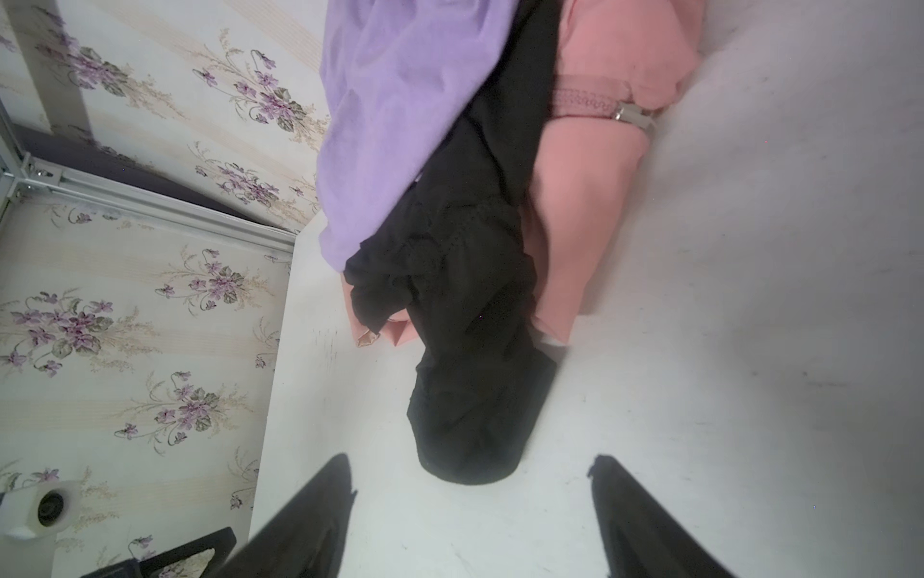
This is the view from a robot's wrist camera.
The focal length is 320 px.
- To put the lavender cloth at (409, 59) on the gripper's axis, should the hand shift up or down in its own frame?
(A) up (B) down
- (A) up
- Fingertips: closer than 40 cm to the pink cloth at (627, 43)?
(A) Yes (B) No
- (A) Yes
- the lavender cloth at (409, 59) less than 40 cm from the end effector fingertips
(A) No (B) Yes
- (B) Yes
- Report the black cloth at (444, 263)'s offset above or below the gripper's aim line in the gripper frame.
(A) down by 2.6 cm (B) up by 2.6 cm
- (B) up by 2.6 cm
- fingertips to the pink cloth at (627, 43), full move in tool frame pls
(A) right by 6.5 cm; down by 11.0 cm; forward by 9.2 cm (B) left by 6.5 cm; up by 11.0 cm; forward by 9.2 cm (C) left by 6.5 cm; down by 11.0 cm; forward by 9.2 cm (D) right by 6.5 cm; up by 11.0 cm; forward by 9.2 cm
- (D) right by 6.5 cm; up by 11.0 cm; forward by 9.2 cm
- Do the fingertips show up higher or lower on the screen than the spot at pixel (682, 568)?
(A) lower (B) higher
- (B) higher
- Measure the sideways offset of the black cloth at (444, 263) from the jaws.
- left by 0.9 cm
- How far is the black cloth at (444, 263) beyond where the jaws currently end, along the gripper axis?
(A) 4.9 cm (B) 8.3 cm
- (B) 8.3 cm
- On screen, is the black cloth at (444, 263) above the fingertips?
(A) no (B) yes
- (B) yes
